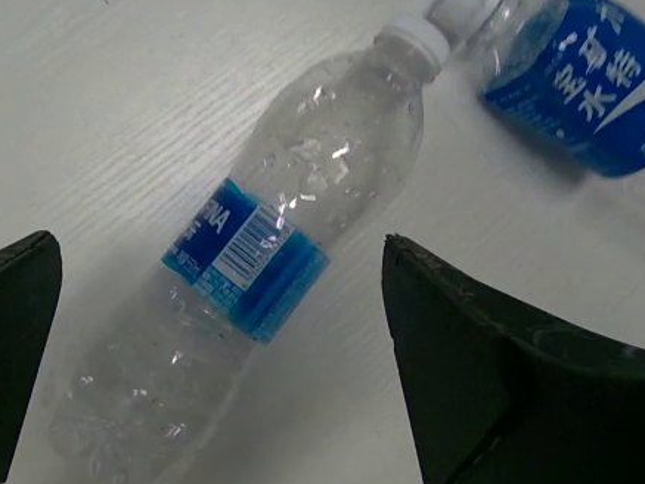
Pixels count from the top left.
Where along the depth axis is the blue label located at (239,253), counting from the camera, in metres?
It's about 0.220 metres away.
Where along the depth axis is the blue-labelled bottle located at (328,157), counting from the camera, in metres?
It's about 0.242 metres away.
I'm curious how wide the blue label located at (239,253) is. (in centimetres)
roughly 5.4 centimetres
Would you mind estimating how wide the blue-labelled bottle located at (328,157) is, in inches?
2.1 inches wide.
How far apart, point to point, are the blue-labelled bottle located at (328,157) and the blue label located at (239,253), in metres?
approx 0.057 metres
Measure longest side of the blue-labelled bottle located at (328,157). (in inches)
I'd say 8.8 inches.
